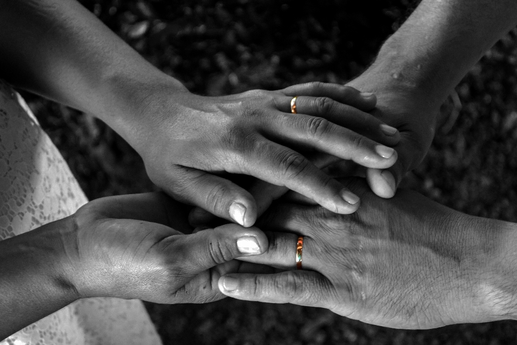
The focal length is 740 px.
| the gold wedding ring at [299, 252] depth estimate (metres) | 0.474 |
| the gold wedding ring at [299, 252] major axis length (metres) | 0.021 |
